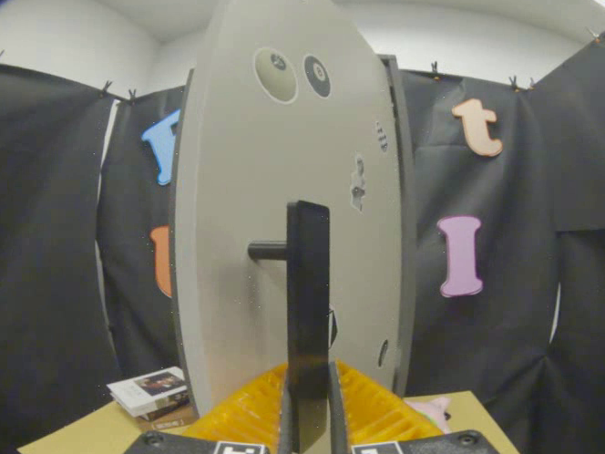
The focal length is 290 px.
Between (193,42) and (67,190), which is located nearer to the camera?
(67,190)

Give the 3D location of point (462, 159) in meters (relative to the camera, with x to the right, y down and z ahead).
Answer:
(0.557, -0.281, 0.898)

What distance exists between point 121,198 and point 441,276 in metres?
1.22

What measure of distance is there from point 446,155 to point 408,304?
0.73 meters

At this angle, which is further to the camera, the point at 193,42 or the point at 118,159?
the point at 193,42

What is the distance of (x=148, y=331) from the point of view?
36.26 inches

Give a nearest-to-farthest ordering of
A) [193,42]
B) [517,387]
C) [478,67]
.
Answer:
[517,387] < [478,67] < [193,42]

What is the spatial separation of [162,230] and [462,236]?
103.9 centimetres

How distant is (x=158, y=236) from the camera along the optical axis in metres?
0.97

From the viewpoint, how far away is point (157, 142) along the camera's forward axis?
1.01 meters

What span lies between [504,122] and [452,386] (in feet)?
3.81

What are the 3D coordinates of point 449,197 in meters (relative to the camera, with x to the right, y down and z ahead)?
(0.497, -0.123, 0.905)

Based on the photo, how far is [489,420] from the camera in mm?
528

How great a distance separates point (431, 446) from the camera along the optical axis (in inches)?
2.19

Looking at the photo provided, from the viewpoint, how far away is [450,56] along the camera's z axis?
3.161 feet

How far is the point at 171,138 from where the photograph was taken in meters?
1.00

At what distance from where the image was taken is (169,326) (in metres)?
0.91

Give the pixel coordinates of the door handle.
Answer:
(307, 318)
